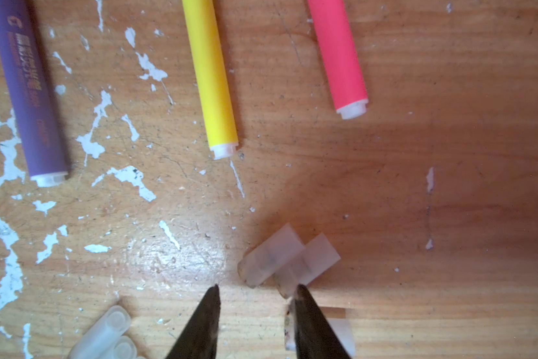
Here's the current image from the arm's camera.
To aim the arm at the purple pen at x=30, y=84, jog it 11.9 cm to the left and 7.4 cm up.
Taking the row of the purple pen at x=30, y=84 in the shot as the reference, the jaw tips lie below it.
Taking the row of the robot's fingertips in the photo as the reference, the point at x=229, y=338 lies below it.
